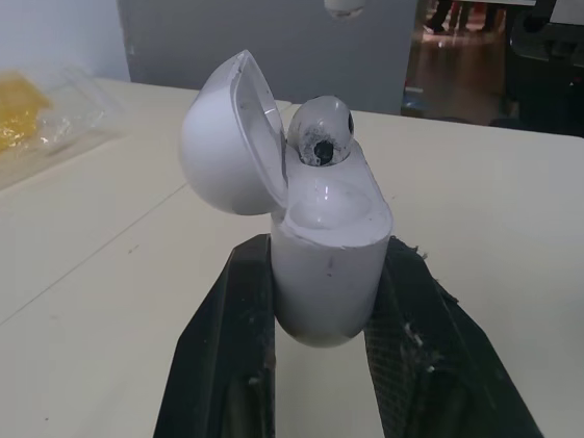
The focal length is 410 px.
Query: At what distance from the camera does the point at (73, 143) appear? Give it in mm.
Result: approx. 434 mm
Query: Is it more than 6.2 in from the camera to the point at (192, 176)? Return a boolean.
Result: false
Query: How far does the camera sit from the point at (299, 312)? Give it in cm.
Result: approx. 7.3 cm
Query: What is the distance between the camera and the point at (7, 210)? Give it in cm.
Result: approx. 32.6 cm
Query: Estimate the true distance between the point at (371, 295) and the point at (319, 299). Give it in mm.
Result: approx. 10 mm
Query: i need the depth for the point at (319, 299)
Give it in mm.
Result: approx. 70 mm
